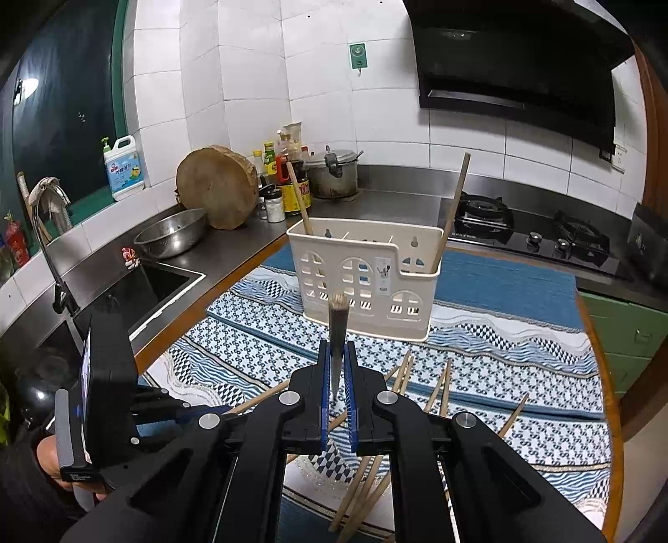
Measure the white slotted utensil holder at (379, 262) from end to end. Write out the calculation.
True size: about 18.5 cm
Opposite edges: (295, 270), (436, 285)
Apparent size = sqrt((436 - 295)^2 + (285 - 270)^2) = 142 px
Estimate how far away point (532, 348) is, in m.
0.280
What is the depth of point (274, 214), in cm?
83.5
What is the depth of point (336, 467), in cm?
20.9
